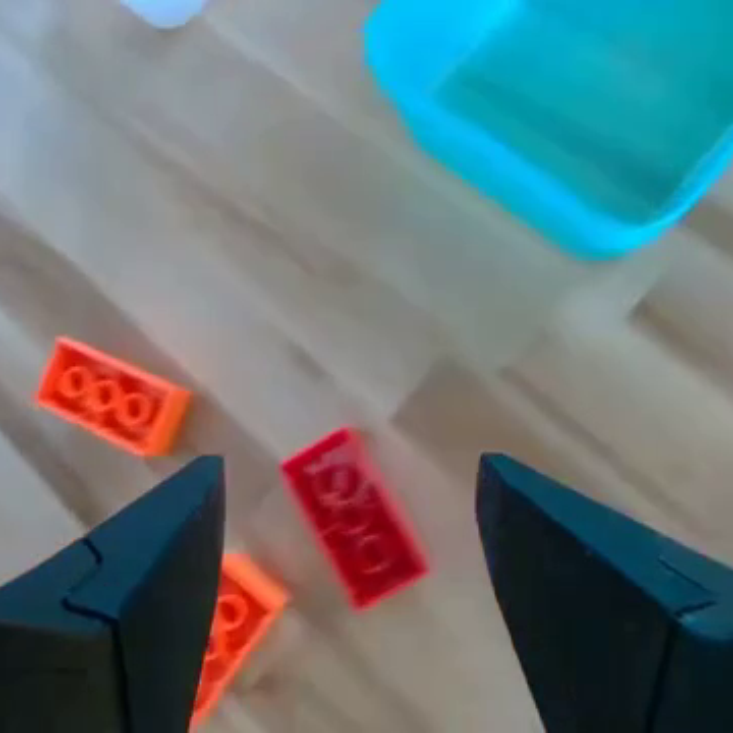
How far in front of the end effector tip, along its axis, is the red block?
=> 0.12 m
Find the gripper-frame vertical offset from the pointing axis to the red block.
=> down: 0.10 m
